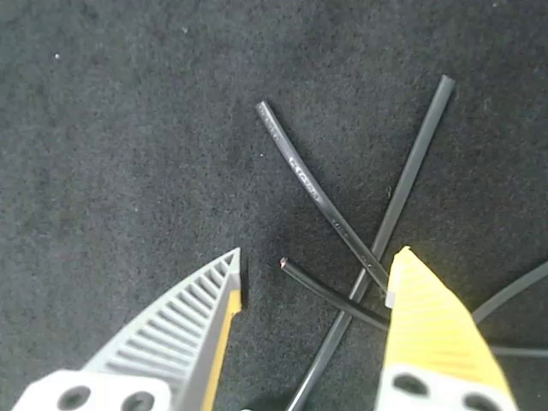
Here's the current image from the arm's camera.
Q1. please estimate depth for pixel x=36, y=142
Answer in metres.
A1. roughly 0.137 m

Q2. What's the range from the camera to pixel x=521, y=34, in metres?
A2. roughly 0.124 m

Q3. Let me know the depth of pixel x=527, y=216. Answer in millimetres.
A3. roughly 133 mm

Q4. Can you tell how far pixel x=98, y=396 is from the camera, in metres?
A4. roughly 0.067 m

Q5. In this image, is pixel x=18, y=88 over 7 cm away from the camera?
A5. yes

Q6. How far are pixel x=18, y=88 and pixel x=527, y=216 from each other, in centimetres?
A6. roughly 18.0 cm

